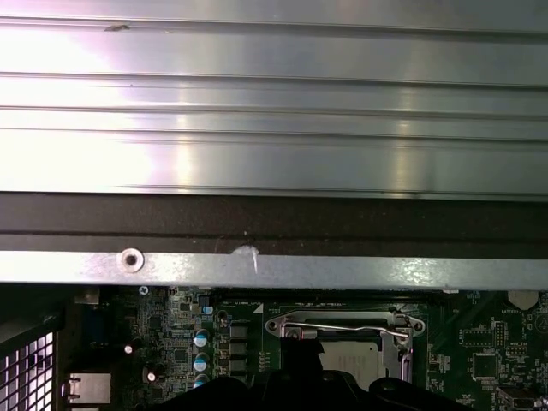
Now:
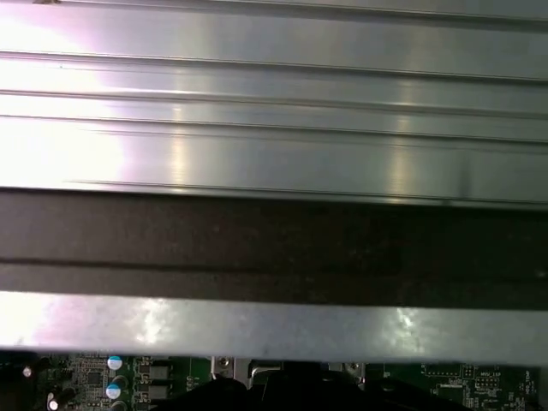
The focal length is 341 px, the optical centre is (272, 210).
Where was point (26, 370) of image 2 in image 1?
[128, 348]
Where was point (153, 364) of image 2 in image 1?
[231, 341]
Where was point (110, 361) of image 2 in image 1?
[196, 340]
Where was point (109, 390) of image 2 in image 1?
[196, 364]
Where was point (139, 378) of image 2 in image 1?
[218, 354]
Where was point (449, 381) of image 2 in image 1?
[484, 350]
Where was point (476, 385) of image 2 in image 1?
[507, 353]
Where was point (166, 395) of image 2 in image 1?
[244, 367]
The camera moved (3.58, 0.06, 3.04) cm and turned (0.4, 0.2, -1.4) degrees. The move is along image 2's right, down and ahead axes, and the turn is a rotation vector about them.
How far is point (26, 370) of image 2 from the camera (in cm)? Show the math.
Match in image 1: (128, 348)
Lens distortion: small
With the camera's turn undone = (128, 348) rotated by (-0.4, -0.2, 1.4) degrees = (123, 347)
Shift in x = 123 - 26 = 97 px
Pixels from centre = 123 - 272 = -149 px
Depth = (focal length * move right - pixels from centre * move ahead) / shift = (341 * 3.58 - (-149) * 3.04) / 97 = (1220.78 - (-452.96)) / 97 = 1673.74 / 97 = 17.3 cm
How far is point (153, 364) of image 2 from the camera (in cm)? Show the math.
Match in image 1: (231, 341)
Lens distortion: small
With the camera's turn undone = (231, 341) rotated by (-0.4, -0.2, 1.4) degrees = (226, 343)
Shift in x = 226 - 153 = 73 px
Pixels from centre = 226 - 272 = -46 px
Depth = (focal length * move right - pixels from centre * move ahead) / shift = (341 * 3.58 - (-46) * 3.04) / 73 = (1220.78 - (-139.84)) / 73 = 1360.62 / 73 = 18.6 cm
